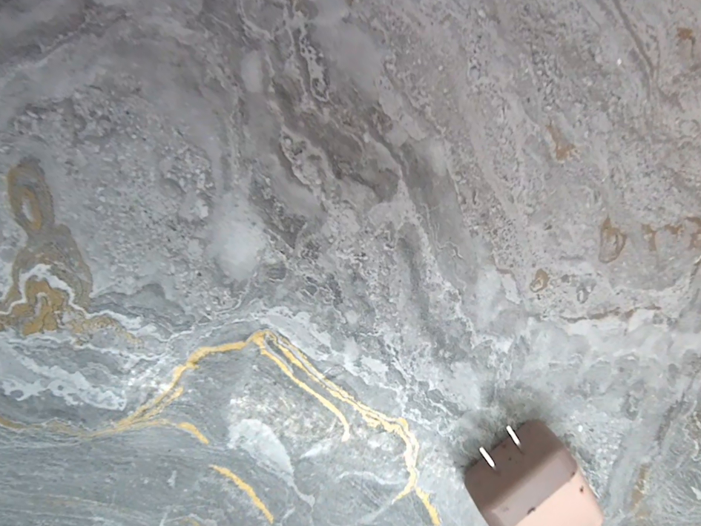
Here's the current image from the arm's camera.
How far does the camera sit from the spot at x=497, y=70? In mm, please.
171 mm, roughly.

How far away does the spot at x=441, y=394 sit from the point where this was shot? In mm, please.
It's 187 mm away.

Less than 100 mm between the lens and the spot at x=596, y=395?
no

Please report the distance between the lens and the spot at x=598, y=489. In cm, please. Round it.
Depth: 20 cm.

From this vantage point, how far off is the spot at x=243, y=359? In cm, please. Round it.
Roughly 18 cm from the viewpoint.

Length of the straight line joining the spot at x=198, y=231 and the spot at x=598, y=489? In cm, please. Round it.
Somewhere around 19 cm.

